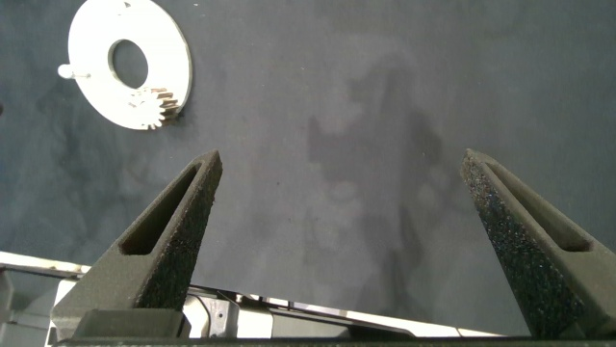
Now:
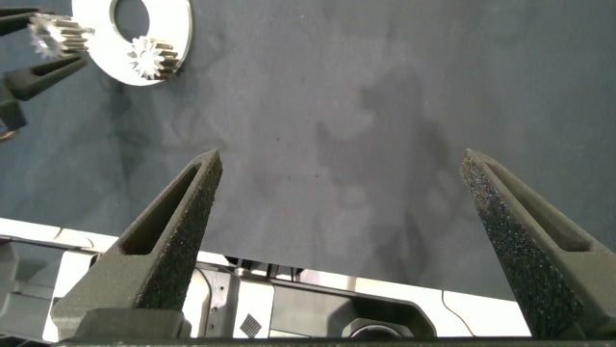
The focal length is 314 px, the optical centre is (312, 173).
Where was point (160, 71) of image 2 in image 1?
[160, 121]
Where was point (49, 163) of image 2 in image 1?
[46, 199]
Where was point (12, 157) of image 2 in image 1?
[7, 192]
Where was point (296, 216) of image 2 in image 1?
[296, 255]
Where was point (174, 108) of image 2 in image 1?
[174, 151]
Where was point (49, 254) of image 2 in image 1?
[45, 283]
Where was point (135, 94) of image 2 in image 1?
[134, 136]
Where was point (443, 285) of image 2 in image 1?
[437, 321]
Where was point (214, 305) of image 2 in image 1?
[213, 332]
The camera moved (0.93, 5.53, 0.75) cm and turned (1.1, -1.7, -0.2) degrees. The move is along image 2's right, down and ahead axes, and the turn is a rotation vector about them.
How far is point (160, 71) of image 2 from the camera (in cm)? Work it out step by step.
Match in image 1: (160, 121)
Lens distortion: small
With the camera's turn undone = (160, 121) rotated by (-1.1, 1.7, 0.2) degrees = (172, 127)
Shift in y = 127 - 71 = 56 px
Pixels from centre = 127 - 173 = -46 px
Depth = (focal length · move down - pixels from centre · move ahead) / shift = (314 · 5.53 - (-46) · 0.75) / 56 = (1736.42 - (-34.5)) / 56 = 1770.92 / 56 = 31.6 cm
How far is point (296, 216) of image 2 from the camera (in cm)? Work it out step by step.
Match in image 1: (296, 255)
Lens distortion: small
With the camera's turn undone = (296, 255) rotated by (-1.1, 1.7, 0.2) degrees = (305, 261)
Shift in y = 261 - 216 = 45 px
Pixels from centre = 261 - 173 = 88 px
Depth = (focal length · move down - pixels from centre · move ahead) / shift = (314 · 5.53 - 88 · 0.75) / 45 = (1736.42 - 66) / 45 = 1670.42 / 45 = 37.1 cm
